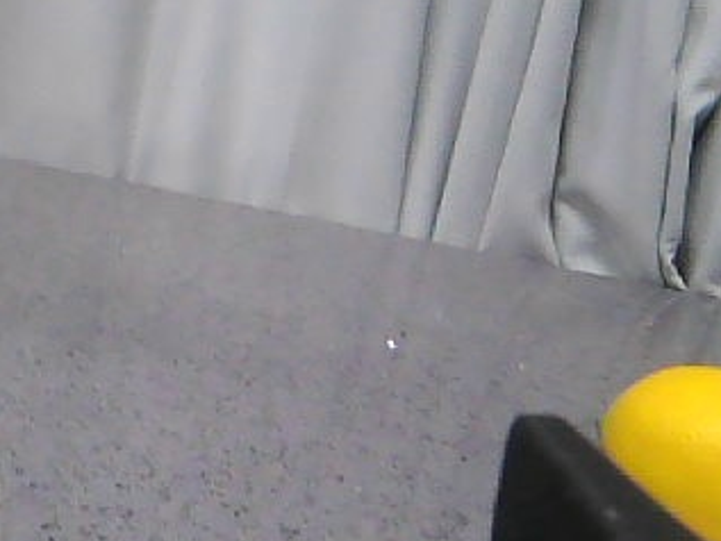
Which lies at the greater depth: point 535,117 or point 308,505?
Point 535,117.
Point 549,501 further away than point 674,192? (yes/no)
No.
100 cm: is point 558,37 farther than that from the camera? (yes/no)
No.
